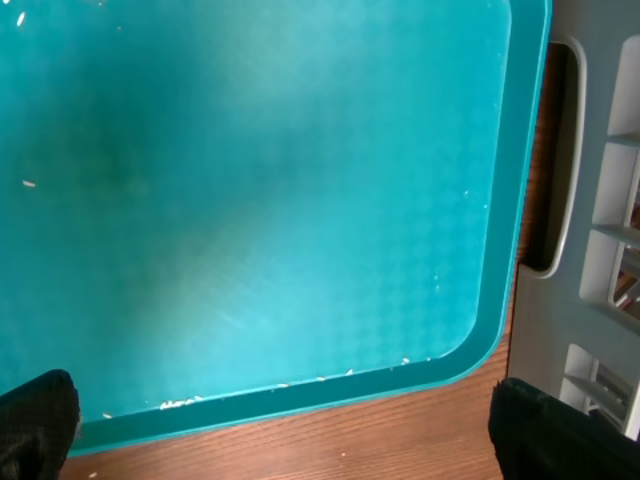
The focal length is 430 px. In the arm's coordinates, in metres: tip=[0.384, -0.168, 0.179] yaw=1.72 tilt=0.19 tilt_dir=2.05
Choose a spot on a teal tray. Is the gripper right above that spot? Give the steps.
Teal tray: at (191, 188)
Where the gripper would land: (231, 183)
Gap right in the picture ≈ -0.024 m
Gap up in the picture ≈ -0.003 m
Picture right, in the arm's axes = (cos(yaw), sin(yaw)) = (cos(1.72), sin(1.72)) = (-0.149, 0.989)
Picture up, in the arm's axes = (-sin(yaw), cos(yaw)) = (-0.989, -0.149)
Move = gap right · picture right + gap up · picture up = -0.024 · (-0.149, 0.989) + (-0.003) · (-0.989, -0.149) = (0.007, -0.023) m
New position = tip + move = (0.384, -0.168) + (0.007, -0.023) = (0.391, -0.191) m
Length of the move = √(0.007² + (-0.023)²) = 0.024 m
Lined up (within 0.02 m)? 0.024 ≥ 0.02, so no
